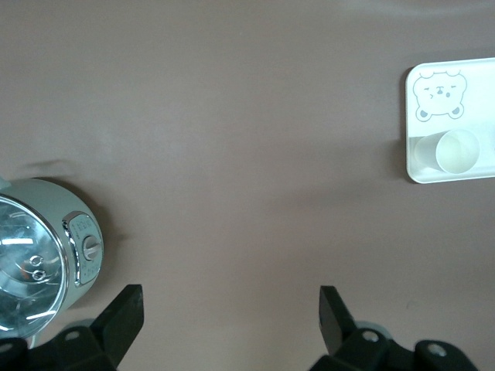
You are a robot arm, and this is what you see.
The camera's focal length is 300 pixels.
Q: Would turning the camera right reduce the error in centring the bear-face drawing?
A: yes
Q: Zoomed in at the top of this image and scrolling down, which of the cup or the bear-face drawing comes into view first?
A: the bear-face drawing
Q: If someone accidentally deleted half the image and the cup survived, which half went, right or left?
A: left
